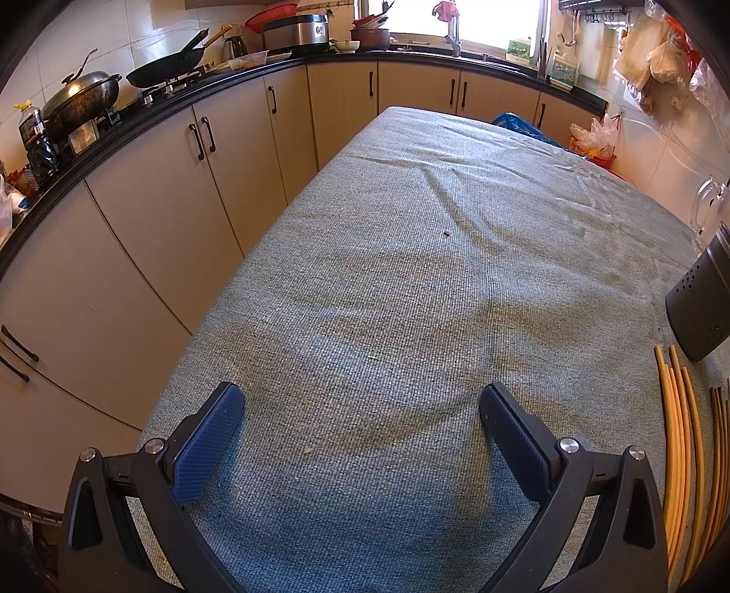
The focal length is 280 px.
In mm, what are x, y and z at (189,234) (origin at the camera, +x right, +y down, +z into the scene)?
(-539, -218, 737)

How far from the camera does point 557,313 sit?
136mm

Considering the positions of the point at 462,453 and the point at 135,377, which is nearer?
the point at 462,453

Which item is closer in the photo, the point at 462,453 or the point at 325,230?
the point at 462,453

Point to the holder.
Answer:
(701, 306)

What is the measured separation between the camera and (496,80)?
2.669 feet

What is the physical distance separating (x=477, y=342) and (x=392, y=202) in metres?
0.119

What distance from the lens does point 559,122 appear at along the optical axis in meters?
0.830

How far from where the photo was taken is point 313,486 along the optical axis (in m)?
0.088

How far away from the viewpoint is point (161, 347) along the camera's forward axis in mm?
700

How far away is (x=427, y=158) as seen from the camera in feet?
0.795

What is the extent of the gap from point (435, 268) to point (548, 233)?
0.367 feet

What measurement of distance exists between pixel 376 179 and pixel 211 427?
0.208 meters

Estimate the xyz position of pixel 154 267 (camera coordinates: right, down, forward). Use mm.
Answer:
(-585, -103, 629)

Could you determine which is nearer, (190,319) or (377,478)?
(377,478)

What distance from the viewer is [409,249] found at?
0.163 meters

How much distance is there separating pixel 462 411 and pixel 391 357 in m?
0.039

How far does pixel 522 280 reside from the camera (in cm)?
15.0
